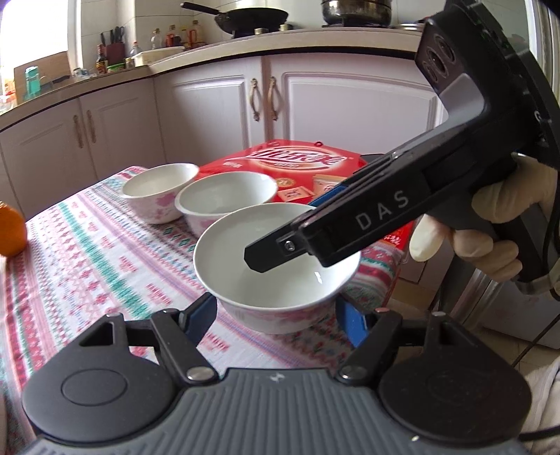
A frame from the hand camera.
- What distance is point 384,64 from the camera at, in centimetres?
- The camera is 50.6 cm from point 384,64.
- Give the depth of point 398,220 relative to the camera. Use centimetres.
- Roughly 8.9 cm from the viewpoint.
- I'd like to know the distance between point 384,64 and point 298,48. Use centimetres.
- Close to 23.6 cm.
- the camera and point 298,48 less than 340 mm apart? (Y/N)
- N
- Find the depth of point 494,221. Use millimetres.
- About 100 mm.
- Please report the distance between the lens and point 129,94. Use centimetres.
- 88.0 cm, roughly.
